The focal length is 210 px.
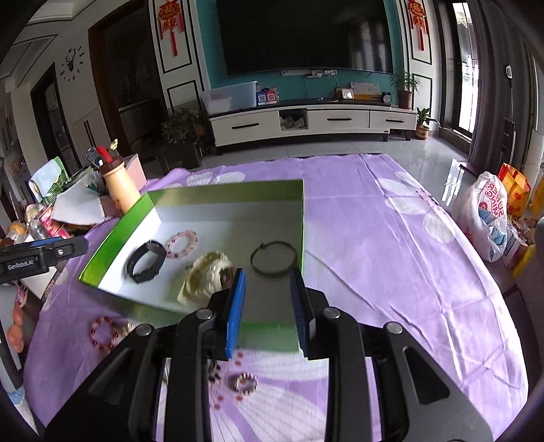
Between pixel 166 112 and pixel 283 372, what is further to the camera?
pixel 166 112

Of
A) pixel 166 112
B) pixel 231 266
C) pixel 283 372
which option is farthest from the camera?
pixel 166 112

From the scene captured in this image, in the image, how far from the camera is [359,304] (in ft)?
0.67

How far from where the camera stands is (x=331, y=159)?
1.617ft

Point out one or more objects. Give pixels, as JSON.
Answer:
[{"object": "small ring", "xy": [245, 383]}]

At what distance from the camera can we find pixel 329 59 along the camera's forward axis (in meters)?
1.48

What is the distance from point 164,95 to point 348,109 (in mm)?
1808

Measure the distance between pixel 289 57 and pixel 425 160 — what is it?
1558 mm

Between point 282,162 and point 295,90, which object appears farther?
point 295,90

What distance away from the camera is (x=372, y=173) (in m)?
0.42

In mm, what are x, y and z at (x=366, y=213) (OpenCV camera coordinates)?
(160, -12, 319)

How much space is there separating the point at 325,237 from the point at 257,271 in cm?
10.9

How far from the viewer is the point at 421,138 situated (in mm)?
1790

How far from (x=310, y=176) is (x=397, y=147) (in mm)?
1796

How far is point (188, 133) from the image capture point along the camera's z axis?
69.88 inches

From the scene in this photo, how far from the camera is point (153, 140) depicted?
9.707 feet

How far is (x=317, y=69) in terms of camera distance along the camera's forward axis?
62.27 inches

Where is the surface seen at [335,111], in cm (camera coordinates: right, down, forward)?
(58.4, -95.8, 159.2)
